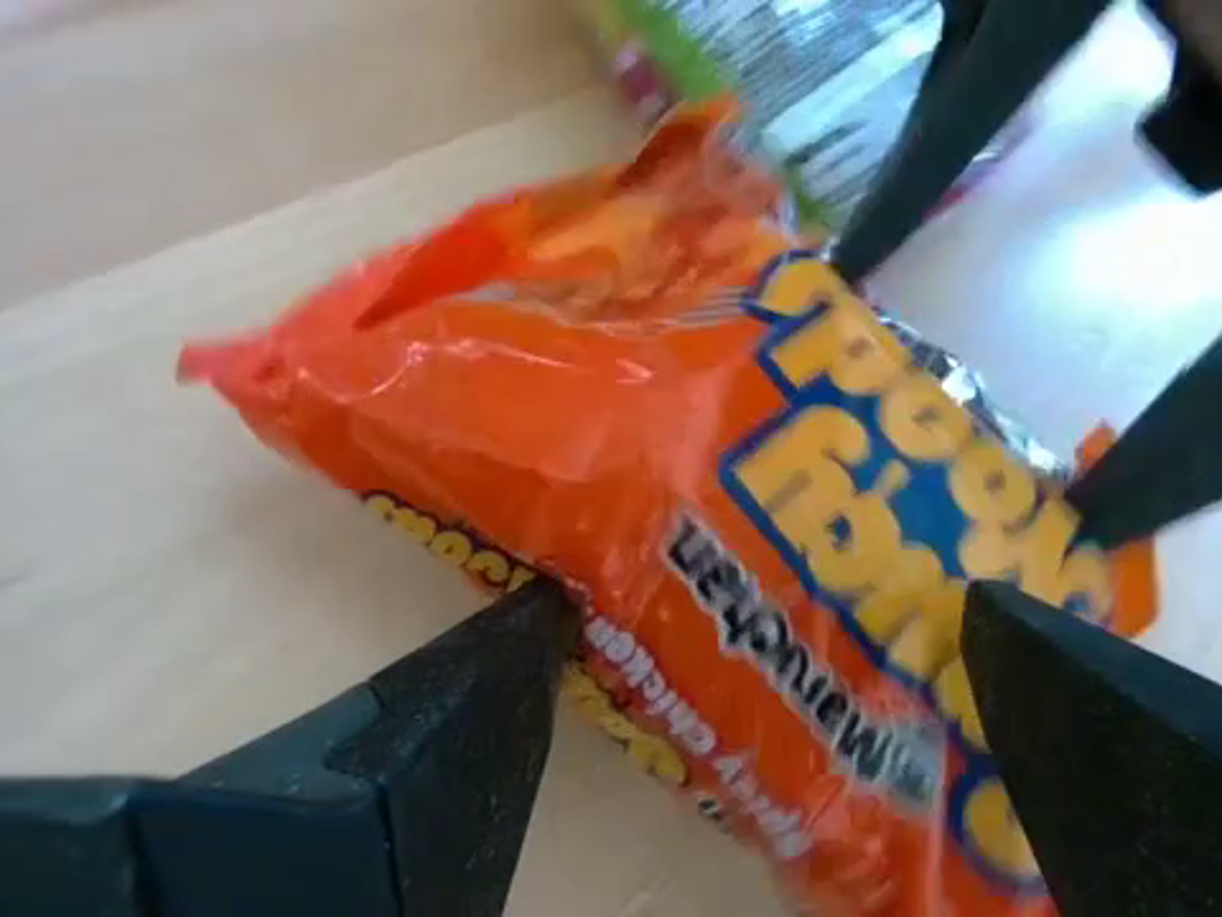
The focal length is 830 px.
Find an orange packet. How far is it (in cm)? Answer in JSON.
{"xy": [678, 485], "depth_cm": 10.8}
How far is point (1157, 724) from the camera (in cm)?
6.9
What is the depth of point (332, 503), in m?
0.146
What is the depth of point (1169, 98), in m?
0.152
